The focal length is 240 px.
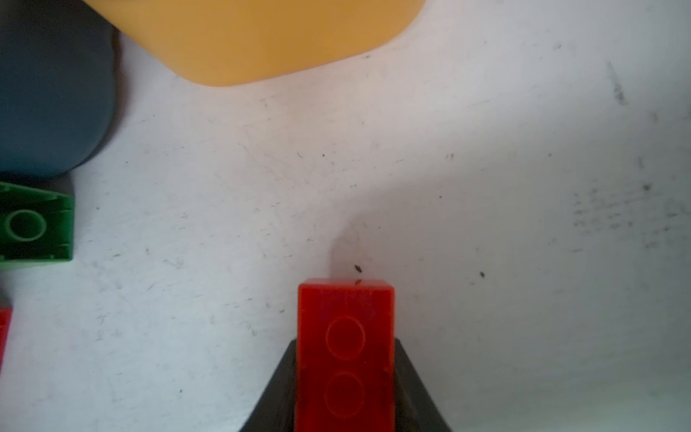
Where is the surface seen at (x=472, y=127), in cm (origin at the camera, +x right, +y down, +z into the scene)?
(6.0, -3.8, 11.5)

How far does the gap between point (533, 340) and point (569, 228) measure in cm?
4.8

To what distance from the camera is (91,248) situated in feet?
0.391

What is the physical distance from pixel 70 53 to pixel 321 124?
0.106 metres

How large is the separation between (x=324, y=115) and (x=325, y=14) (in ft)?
0.129

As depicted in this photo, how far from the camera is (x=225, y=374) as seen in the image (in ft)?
0.352

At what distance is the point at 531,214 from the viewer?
10.8cm

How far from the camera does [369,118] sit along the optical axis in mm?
119

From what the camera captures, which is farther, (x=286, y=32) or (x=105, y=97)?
(x=105, y=97)

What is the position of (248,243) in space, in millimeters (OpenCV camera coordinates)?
(-46, 14, 114)

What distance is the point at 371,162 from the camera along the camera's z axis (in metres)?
0.116

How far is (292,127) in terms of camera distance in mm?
121

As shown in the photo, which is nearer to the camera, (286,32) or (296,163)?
(286,32)

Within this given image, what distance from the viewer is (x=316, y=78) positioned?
123 millimetres

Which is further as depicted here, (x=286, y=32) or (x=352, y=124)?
(x=352, y=124)

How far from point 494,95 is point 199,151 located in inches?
5.79

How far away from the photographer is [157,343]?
4.37 inches
